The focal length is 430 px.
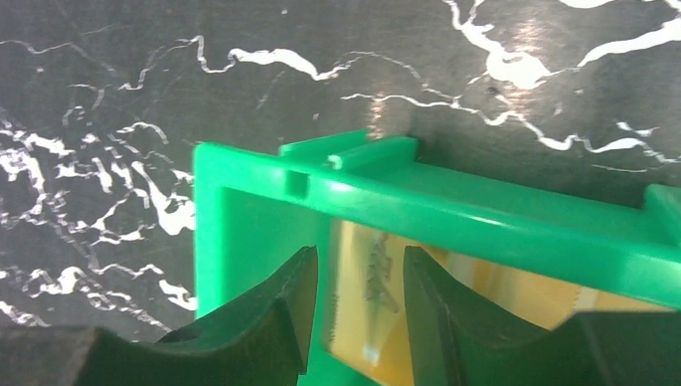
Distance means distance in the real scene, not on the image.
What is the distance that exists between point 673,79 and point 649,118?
0.52 inches

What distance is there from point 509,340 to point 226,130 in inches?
7.16

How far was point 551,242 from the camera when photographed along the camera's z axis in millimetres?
92

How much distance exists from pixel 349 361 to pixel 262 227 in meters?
0.076

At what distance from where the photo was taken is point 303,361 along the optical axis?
0.115m

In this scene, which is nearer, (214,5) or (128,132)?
(214,5)

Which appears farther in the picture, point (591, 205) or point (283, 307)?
point (591, 205)

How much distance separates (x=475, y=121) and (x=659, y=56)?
60 millimetres

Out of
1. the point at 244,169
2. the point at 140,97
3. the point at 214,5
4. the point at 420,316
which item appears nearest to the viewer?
the point at 420,316

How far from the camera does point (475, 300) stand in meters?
0.091

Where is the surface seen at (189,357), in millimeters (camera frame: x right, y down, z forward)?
(-15, 16, 43)

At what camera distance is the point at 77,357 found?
3.3 centimetres

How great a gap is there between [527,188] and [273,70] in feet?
0.395

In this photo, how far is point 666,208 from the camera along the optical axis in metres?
0.115

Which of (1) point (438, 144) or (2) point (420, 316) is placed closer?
(2) point (420, 316)

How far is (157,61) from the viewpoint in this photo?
232 millimetres

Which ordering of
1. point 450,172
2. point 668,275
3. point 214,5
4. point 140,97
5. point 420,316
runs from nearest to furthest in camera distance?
point 668,275, point 420,316, point 450,172, point 214,5, point 140,97

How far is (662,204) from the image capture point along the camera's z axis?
119 mm

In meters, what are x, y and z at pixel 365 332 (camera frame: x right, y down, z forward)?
(0.011, 0.059, 0.181)

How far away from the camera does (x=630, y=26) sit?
129 millimetres

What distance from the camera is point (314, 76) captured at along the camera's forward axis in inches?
7.40

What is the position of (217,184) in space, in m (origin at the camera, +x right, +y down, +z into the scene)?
(-0.038, -0.003, 0.137)

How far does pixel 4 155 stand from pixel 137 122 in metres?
0.154
